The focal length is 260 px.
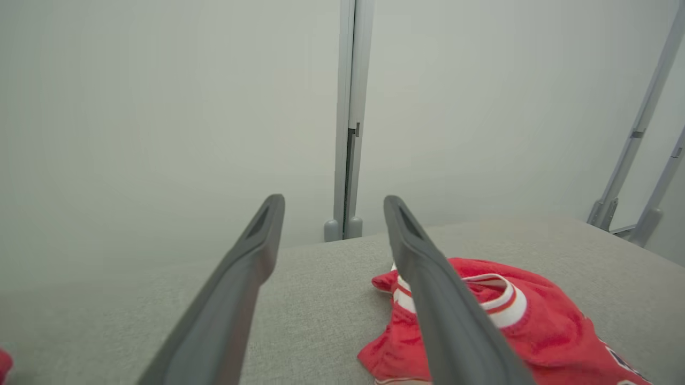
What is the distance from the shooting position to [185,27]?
46.8 centimetres

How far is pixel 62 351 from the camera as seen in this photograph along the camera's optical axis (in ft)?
0.75

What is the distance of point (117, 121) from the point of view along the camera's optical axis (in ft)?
1.61

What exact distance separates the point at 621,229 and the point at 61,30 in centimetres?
178.4

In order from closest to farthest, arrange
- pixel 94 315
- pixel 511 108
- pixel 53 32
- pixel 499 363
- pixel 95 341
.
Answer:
pixel 499 363
pixel 95 341
pixel 94 315
pixel 53 32
pixel 511 108

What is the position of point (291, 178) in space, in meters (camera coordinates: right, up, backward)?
(-0.118, 0.024, -0.632)

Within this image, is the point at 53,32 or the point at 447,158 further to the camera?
the point at 447,158

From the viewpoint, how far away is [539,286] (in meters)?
0.22

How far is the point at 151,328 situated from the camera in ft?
0.85

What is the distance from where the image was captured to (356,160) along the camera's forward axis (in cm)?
66.5

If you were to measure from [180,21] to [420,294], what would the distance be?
60.2 cm

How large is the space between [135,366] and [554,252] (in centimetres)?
56.6

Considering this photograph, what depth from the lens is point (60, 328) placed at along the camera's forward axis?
253 millimetres

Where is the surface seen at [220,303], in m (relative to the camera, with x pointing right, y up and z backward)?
(-0.029, -0.027, -0.062)

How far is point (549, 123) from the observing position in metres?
0.77

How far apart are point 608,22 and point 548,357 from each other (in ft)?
3.35

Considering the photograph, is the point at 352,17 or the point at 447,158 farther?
the point at 447,158
